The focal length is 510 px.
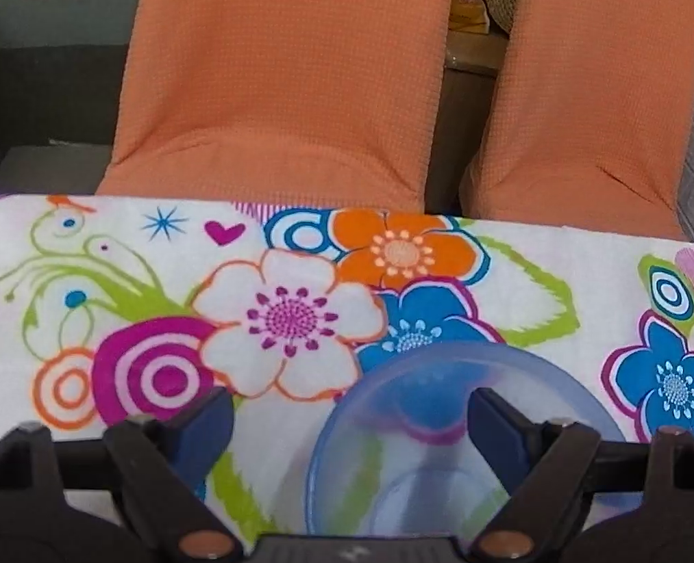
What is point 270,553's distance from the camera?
0.059 meters

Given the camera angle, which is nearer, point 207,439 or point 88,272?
point 207,439

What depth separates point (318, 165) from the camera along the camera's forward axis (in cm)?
60.2

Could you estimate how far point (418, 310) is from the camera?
205 millimetres

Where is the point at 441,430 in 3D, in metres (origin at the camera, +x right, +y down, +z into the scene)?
(0.030, 0.047, 0.155)

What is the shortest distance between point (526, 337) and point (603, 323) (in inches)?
1.90

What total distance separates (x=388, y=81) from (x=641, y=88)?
15.84 inches

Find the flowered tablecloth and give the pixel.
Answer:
[0, 310]

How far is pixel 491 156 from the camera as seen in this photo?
0.649 metres

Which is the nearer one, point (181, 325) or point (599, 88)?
point (181, 325)

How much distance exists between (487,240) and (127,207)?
0.166 metres

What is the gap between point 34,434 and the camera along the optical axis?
0.271ft

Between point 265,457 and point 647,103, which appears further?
point 647,103

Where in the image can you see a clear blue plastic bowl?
(452,433)

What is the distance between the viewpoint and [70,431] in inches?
5.73

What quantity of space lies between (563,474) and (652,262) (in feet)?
0.761

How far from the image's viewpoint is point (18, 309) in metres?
0.167

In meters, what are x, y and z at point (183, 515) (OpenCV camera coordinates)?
(-0.024, 0.035, 0.067)

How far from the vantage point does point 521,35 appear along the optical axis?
57.3cm
